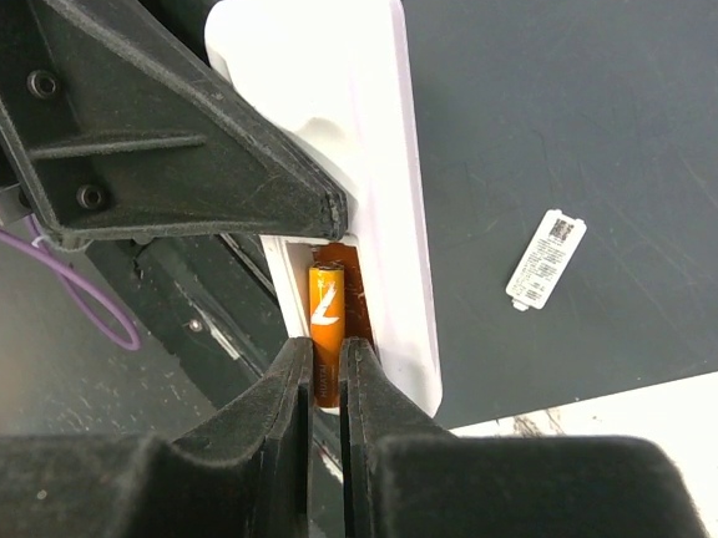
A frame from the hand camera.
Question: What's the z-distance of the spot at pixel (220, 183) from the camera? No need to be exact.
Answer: 0.12 m

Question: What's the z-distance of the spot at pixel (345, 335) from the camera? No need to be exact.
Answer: 0.15 m

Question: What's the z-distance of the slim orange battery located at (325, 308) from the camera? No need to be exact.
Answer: 0.14 m

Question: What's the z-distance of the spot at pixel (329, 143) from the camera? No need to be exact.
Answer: 0.11 m

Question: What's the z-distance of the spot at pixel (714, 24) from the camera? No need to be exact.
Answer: 0.25 m

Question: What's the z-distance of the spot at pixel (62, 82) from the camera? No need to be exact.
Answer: 0.12 m

